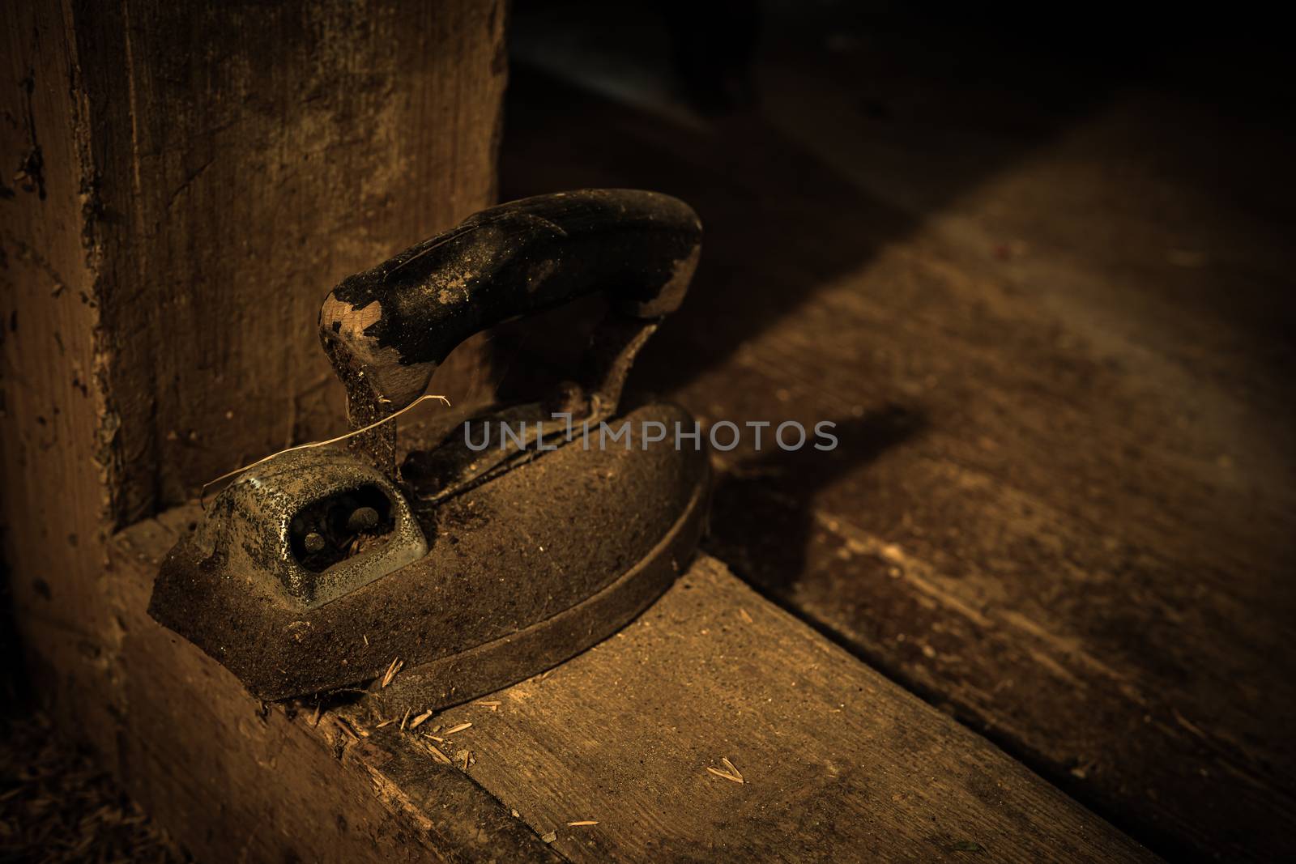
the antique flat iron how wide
I'd put it at 109 millimetres.
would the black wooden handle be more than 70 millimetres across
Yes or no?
No.
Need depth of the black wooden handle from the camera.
Estimated at 434 millimetres.
